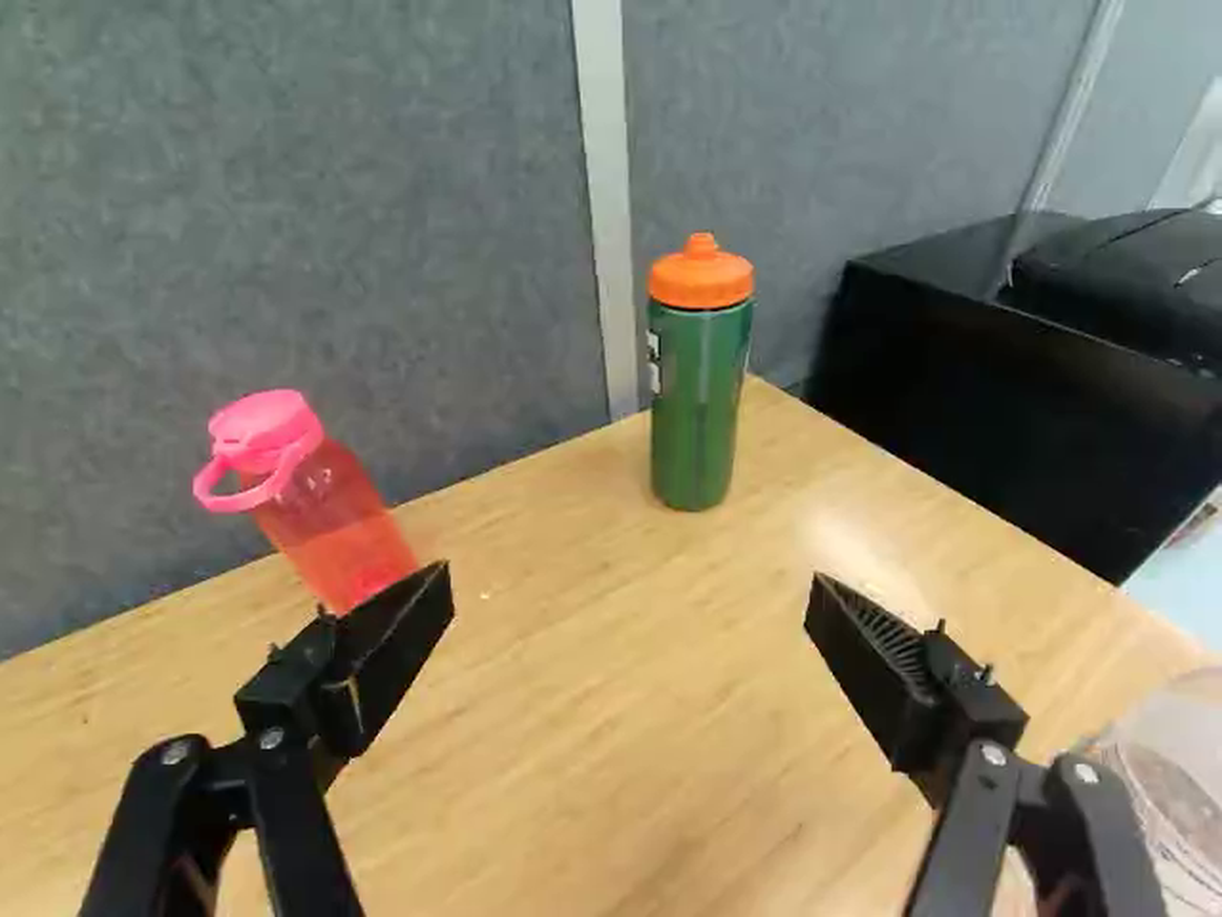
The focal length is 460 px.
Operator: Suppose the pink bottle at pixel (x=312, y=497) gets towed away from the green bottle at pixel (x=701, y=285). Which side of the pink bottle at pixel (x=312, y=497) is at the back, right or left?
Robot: right
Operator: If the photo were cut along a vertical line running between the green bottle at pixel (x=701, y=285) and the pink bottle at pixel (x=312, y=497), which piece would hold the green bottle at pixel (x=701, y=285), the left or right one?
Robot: right
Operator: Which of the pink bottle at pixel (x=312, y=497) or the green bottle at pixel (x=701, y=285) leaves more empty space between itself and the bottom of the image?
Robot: the green bottle
